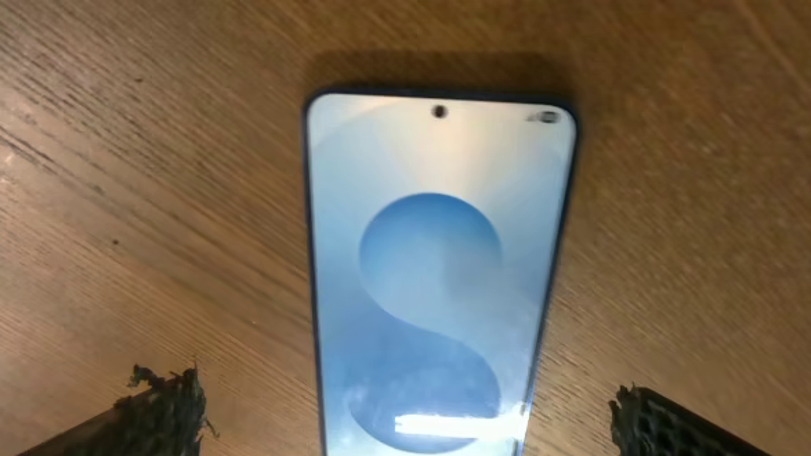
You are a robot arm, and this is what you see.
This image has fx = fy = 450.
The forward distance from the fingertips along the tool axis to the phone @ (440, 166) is 54 mm.
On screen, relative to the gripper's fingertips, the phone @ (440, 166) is higher.
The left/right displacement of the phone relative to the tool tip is 7 mm to the right.
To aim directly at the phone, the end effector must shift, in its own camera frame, up.
